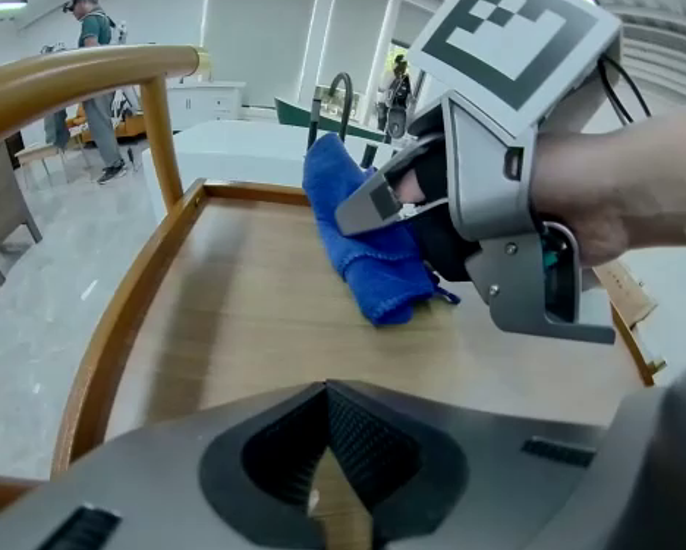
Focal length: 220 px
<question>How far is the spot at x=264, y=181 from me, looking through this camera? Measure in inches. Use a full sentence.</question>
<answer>In this image, the depth of the spot at x=264, y=181 is roughly 26.3 inches.</answer>
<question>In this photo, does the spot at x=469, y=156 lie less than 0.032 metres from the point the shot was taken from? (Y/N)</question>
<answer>N</answer>
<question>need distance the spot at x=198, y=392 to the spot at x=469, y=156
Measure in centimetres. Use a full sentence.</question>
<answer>Taking depth into account, the spot at x=198, y=392 and the spot at x=469, y=156 are 15.7 centimetres apart.</answer>
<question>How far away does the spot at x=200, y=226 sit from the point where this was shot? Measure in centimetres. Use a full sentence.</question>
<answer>The distance between the lens and the spot at x=200, y=226 is 16.3 centimetres.</answer>
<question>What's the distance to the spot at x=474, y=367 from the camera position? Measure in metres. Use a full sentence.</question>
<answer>In this image, the depth of the spot at x=474, y=367 is roughly 0.140 metres.</answer>
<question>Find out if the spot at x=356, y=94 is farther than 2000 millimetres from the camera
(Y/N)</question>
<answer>Y</answer>
